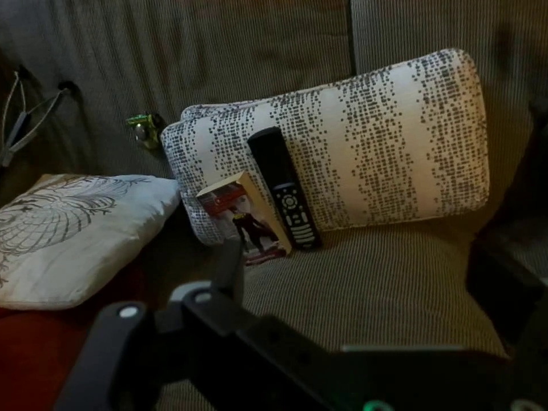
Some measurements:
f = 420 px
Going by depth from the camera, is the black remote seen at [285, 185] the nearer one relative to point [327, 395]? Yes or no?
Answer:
No.
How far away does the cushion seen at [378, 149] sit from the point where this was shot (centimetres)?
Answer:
Roughly 67.4 cm.
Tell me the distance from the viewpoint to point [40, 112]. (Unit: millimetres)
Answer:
Roughly 991 mm.
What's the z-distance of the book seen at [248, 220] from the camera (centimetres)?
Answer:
Roughly 75.2 cm.
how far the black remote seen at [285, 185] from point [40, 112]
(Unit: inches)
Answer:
Roughly 26.0 in.
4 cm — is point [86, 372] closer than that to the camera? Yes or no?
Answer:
No.
